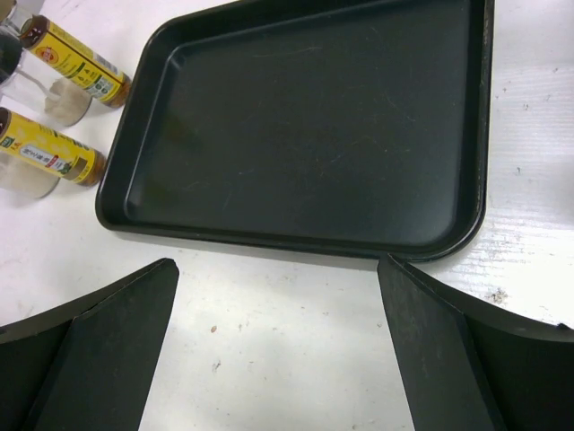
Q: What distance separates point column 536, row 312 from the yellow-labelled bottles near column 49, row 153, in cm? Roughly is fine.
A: They're about 42 cm apart.
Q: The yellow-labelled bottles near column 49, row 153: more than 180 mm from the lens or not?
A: yes
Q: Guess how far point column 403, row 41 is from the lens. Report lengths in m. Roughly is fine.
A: I'd estimate 0.28 m.
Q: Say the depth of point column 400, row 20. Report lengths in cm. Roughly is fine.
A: The depth is 29 cm.
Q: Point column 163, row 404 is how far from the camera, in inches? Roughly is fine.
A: Depth: 11 in.
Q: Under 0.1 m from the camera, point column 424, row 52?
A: no
